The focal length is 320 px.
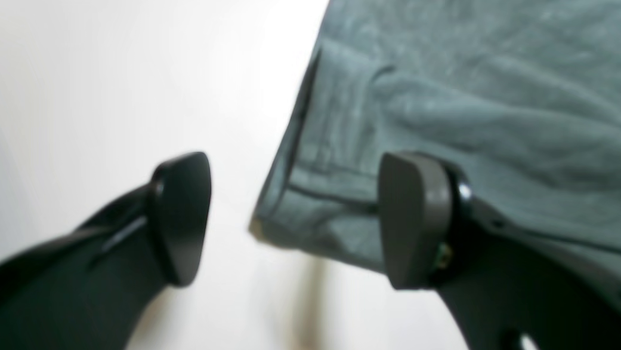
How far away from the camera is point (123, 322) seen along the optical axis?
70mm

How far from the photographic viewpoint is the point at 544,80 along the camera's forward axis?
0.18 meters

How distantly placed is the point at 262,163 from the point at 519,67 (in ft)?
0.49

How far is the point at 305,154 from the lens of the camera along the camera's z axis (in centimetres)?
16.7

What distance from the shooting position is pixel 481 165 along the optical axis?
0.17 m

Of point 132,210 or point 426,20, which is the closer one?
point 132,210

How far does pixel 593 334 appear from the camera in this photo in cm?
5.0

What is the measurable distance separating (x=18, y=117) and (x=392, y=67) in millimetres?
194

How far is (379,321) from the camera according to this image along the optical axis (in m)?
0.16

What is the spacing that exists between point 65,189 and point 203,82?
8.6 centimetres

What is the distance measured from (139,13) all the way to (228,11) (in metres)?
0.05

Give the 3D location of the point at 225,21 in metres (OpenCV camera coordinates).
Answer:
(-0.046, -0.082, 0.178)

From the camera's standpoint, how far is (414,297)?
6.36 inches

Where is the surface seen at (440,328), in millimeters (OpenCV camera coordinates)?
(65, 77, 160)

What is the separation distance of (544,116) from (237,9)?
176mm

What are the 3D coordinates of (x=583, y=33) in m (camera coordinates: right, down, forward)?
(0.155, -0.080, 0.192)

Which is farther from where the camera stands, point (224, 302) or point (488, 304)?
point (224, 302)

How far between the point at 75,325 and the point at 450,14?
0.701 feet

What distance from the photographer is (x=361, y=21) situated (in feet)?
0.60

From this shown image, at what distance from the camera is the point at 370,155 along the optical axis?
170 mm

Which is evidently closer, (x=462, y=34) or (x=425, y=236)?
(x=425, y=236)
